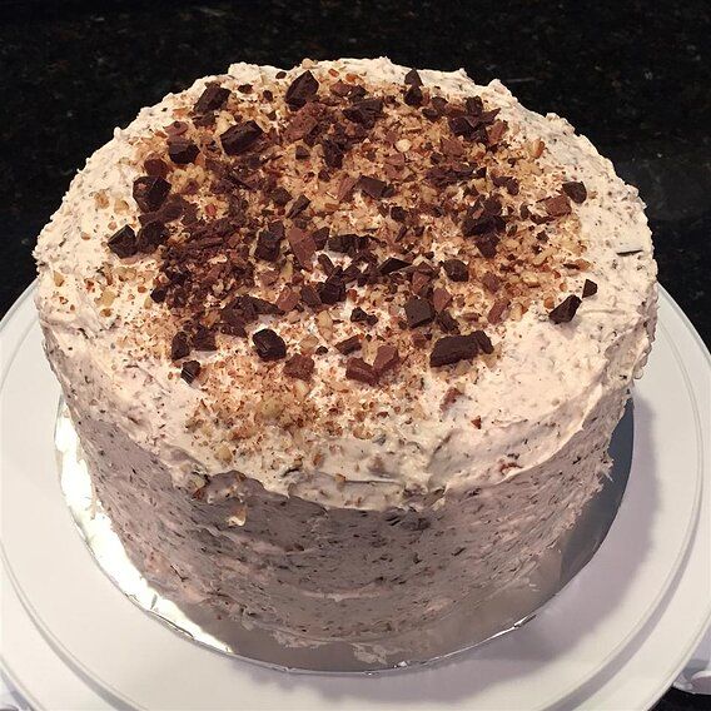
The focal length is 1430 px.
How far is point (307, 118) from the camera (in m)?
0.600
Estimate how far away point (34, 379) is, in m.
0.670
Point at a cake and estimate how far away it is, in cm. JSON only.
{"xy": [346, 339], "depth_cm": 52.4}
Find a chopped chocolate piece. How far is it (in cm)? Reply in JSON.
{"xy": [453, 349], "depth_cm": 51.6}
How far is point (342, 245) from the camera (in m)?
0.551
